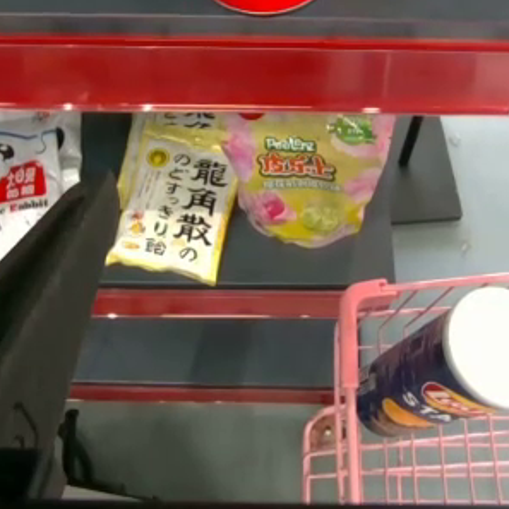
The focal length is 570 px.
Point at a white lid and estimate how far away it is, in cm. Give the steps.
Pixel: (501, 340)
Edges: (502, 288), (502, 408)
Apparent size = 408 - 288 = 120 px
Real size ≈ 6.5 cm
Distance from the camera = focal length × real size / apparent size = 570 × 6.5 / 120 = 30.9 cm
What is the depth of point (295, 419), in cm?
105.3
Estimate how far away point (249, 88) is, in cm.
27.8
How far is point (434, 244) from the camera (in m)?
1.218
